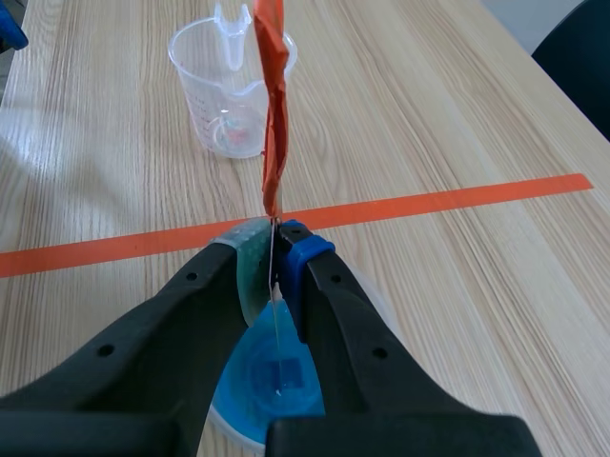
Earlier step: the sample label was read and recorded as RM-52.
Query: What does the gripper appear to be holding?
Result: A thin orange strip-like item
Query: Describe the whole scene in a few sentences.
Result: A black gripper with pale green and blue pads at its fingertips reaches over a light wood-grain table, with a thin orange item between its tips. A round blue and white object sits below the gripper, and a clear plastic cup stands farther back. An orange-red line of tape runs across the table.
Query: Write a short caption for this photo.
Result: A robot gripper works above a wood-grain table near a clear plastic cup.
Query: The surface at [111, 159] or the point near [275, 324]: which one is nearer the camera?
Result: The point near [275, 324] is closer.
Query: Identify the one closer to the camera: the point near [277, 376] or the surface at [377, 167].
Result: Pretty sure it's the point near [277, 376].
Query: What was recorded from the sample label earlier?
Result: RM-52
